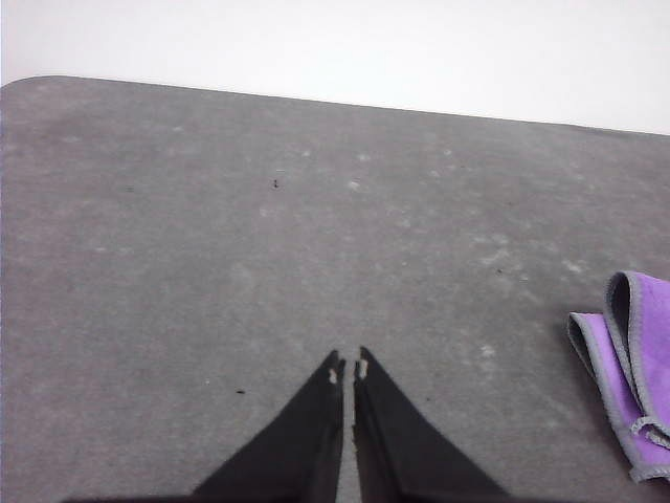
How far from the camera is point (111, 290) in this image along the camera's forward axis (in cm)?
30.5

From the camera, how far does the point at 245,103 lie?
2.166 feet

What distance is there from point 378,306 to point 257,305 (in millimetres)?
82

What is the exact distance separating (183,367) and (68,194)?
22.7 centimetres

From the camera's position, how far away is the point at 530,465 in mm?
237

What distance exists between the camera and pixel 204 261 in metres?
0.344

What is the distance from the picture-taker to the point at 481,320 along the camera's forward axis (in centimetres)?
32.8

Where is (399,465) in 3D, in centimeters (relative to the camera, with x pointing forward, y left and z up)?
(7.5, -0.8, -3.4)

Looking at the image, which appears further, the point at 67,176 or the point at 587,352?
the point at 67,176

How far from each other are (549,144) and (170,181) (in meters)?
0.508

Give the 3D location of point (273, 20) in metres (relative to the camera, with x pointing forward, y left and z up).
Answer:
(0.639, 0.100, 0.308)

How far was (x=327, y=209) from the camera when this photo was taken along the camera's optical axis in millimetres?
432

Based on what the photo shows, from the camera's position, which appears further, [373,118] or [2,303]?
[373,118]

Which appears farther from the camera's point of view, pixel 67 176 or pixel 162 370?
pixel 67 176

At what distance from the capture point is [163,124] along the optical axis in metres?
0.556

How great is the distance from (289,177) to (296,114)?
20.1 cm

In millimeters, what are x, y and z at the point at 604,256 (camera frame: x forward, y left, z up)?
(422, -225, -5)

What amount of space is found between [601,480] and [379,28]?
1.946 feet

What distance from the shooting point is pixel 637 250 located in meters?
0.436

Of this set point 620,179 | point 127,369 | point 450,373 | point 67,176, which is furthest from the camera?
point 620,179

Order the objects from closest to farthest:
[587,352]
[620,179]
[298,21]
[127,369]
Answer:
[127,369] < [587,352] < [620,179] < [298,21]

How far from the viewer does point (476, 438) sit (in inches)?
9.72

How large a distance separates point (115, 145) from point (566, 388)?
0.463 meters
